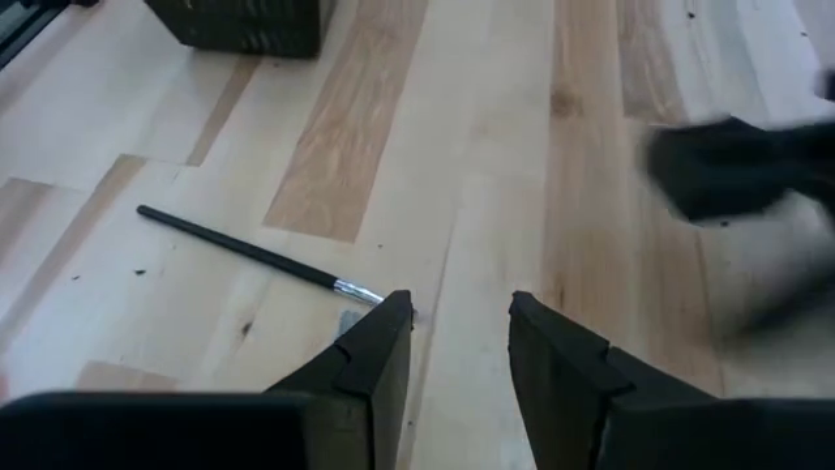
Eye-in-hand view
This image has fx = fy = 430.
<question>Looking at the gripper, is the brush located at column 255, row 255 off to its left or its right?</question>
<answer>left</answer>
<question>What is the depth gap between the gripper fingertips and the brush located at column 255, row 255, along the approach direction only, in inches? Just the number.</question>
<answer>3.2</answer>
